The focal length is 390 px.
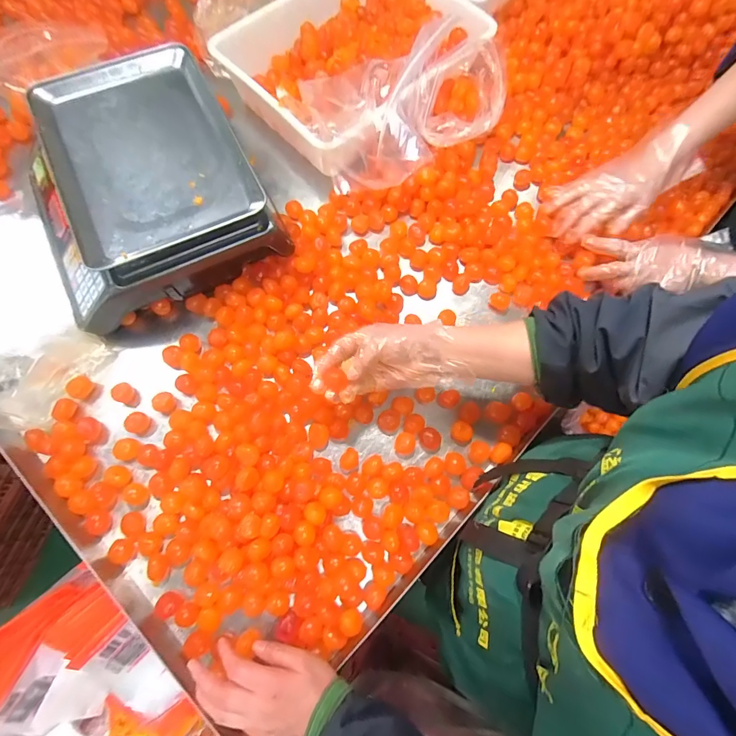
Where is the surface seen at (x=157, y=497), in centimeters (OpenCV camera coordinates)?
(-28.0, 17.3, 52.0)

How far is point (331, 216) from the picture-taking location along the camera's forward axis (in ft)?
2.12

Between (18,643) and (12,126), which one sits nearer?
(18,643)

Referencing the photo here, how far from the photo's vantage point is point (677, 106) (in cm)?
72.8

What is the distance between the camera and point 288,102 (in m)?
0.63

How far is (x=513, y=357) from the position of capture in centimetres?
43.2

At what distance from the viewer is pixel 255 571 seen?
467 mm

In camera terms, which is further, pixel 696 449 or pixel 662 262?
pixel 662 262

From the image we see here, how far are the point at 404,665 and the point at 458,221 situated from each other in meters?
0.97

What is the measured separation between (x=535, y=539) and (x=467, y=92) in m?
0.70

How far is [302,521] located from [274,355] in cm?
23.5

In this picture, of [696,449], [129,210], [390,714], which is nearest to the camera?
[696,449]

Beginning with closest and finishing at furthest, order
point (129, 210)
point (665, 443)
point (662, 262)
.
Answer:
1. point (665, 443)
2. point (129, 210)
3. point (662, 262)

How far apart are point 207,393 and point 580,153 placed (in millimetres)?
752

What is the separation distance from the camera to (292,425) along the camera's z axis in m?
0.53

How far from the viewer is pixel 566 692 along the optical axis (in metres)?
0.24

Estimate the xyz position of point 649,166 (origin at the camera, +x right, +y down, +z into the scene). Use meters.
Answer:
(0.427, -0.306, 0.593)

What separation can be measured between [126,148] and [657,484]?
68.4 centimetres

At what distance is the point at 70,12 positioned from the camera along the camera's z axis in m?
0.71

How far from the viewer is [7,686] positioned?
52.2 centimetres

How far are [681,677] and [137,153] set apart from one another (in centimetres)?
71.7

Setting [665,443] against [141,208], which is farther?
[141,208]

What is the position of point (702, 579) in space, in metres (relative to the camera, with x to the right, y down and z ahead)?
(0.156, 0.099, 0.182)
